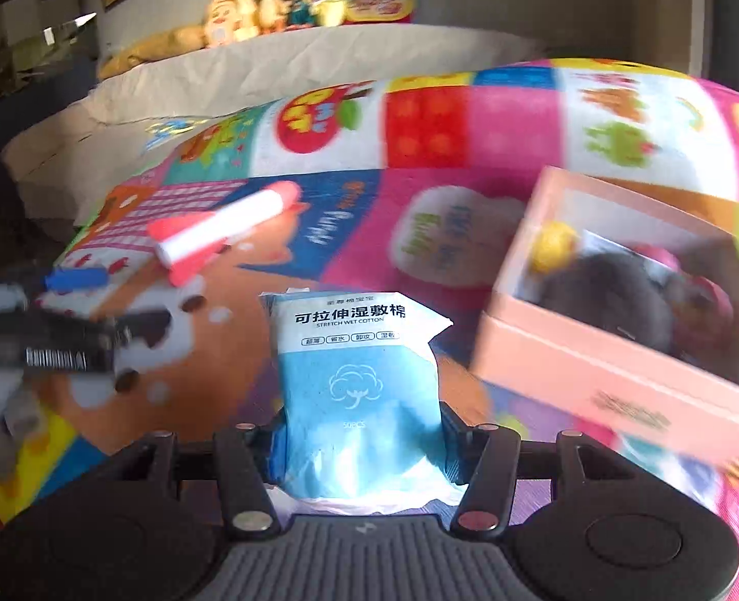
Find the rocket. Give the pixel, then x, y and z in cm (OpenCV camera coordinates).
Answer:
(230, 228), at (-13.1, -6.8, 34.0)

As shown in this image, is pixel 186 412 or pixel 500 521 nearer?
pixel 500 521

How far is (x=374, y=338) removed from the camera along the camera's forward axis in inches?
4.57

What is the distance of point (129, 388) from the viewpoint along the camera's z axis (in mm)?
226

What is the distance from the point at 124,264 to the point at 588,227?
46.4cm

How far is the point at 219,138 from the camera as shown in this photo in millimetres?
540

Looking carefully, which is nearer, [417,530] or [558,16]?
[417,530]

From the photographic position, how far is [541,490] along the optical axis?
169mm

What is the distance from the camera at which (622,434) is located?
18.7 centimetres

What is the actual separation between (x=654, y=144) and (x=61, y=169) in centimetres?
193.8

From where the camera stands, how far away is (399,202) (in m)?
0.40

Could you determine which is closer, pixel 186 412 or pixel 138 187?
pixel 186 412

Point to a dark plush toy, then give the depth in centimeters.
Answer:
[612,290], 18.8 centimeters

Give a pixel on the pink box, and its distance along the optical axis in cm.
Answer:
[591,372], 17.6 cm

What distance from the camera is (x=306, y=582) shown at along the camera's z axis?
0.04 metres

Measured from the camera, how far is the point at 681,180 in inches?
10.47

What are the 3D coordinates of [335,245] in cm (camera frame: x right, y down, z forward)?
(-3.1, -5.1, 34.9)

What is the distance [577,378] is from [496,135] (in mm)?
267

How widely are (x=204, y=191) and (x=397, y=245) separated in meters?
0.32

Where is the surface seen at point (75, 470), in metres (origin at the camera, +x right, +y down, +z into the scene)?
(-0.184, 0.103, 0.169)
